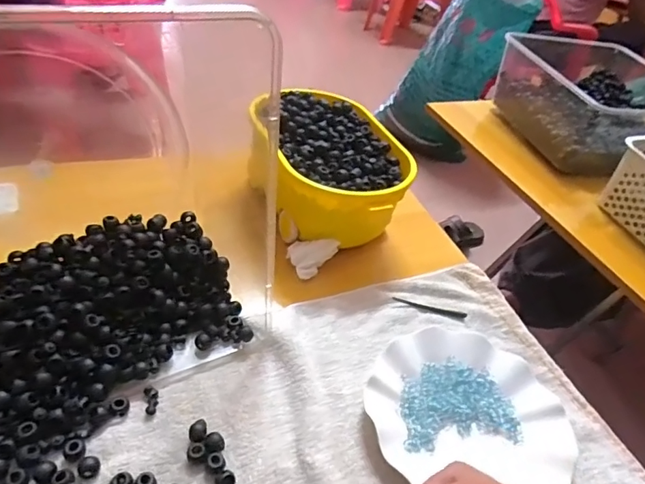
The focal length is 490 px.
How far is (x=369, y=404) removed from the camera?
42.5 centimetres

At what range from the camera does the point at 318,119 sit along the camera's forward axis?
63.9 cm

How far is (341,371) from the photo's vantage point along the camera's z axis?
1.542 feet

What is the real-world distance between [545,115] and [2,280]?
89.6 centimetres

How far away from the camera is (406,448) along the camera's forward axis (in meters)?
0.415

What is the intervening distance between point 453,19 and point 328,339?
135.0 centimetres

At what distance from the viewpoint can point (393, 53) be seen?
99.87 inches

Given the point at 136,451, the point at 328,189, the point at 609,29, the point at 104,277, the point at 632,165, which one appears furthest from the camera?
the point at 609,29

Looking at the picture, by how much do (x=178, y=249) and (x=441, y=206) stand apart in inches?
55.61

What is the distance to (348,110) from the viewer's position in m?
0.665

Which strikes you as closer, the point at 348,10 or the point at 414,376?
the point at 414,376

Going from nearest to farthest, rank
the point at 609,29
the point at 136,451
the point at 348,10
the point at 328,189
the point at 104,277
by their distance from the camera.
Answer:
the point at 136,451, the point at 104,277, the point at 328,189, the point at 609,29, the point at 348,10

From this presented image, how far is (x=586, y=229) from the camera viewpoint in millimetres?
752

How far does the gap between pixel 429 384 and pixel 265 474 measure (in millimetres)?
174

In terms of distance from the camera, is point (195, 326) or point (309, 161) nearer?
point (195, 326)

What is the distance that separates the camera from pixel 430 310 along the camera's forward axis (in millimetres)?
548

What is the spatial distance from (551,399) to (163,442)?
1.147 ft

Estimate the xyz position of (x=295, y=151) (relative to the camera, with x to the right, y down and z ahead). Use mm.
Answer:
(-32, -108, 583)

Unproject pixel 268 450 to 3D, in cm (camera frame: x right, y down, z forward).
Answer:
(-4.4, 17.3, 40.4)

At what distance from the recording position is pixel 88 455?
0.371 m

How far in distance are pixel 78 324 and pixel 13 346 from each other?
47mm

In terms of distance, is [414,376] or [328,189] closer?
[414,376]

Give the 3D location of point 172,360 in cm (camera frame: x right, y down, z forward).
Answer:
(-13.5, 10.6, 44.0)
